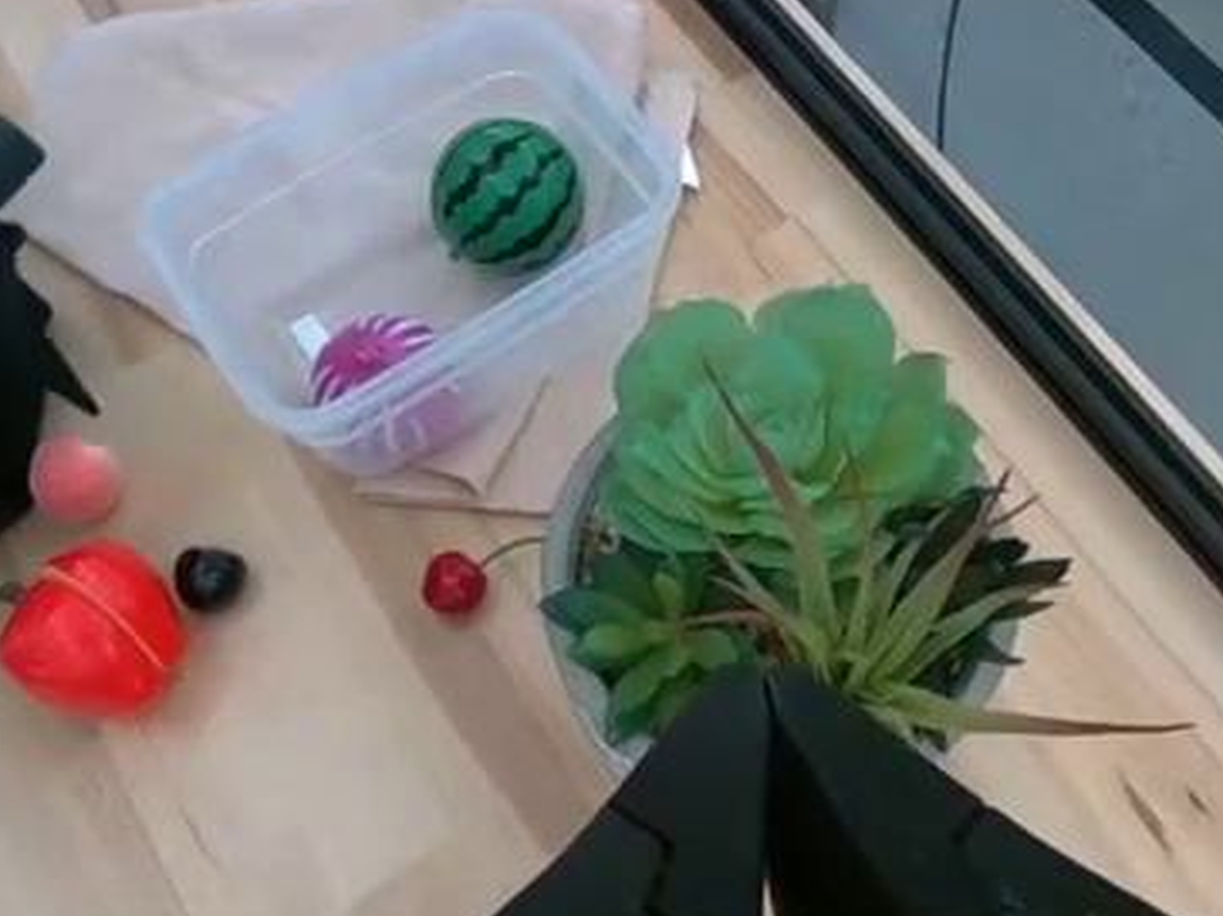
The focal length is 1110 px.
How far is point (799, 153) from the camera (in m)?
0.50
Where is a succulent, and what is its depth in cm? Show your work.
Location: (866, 434)
Opposite edges: (619, 430), (974, 430)
Span in the image = 974 - 619 = 355 px
Physical span: about 9.0 cm
Distance from the camera = focal length * physical span / span in the image = 1110 * 9.0 / 355 = 28.1 cm
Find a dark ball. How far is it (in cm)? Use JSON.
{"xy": [207, 569], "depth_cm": 40.4}
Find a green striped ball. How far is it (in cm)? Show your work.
Location: (508, 197)
Opposite edges: (506, 119), (506, 272)
Span in the image = 272 - 119 = 153 px
Physical span: about 5.7 cm
Distance from the camera = focal length * physical span / span in the image = 1110 * 5.7 / 153 = 41.4 cm
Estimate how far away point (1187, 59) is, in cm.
155.2
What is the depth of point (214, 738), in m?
0.40
